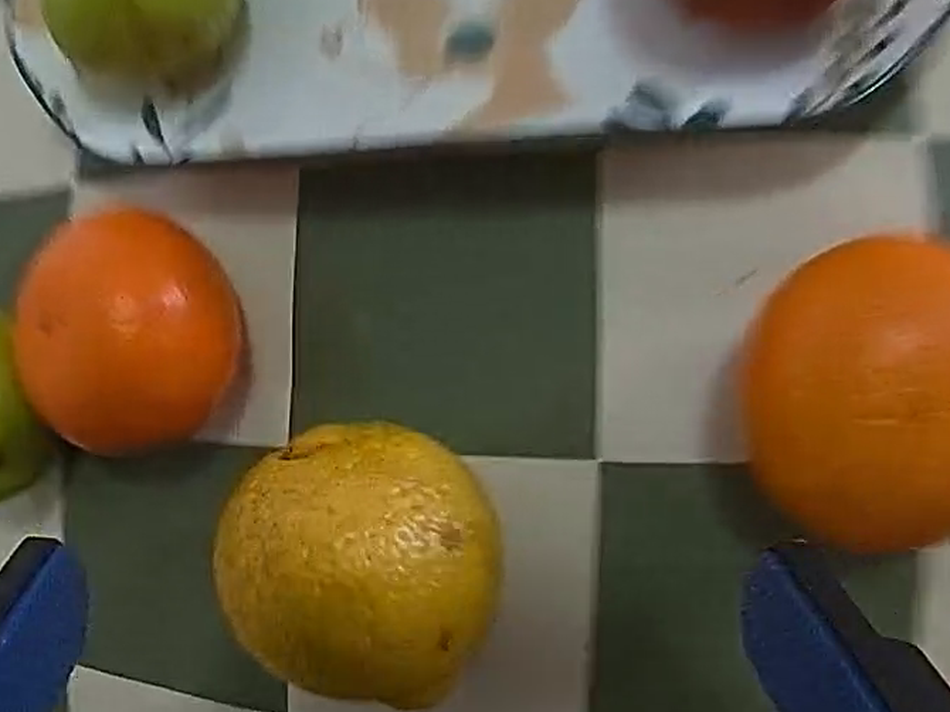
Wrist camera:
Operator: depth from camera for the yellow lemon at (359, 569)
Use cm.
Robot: 15.8 cm
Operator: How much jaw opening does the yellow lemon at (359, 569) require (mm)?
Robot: 58 mm
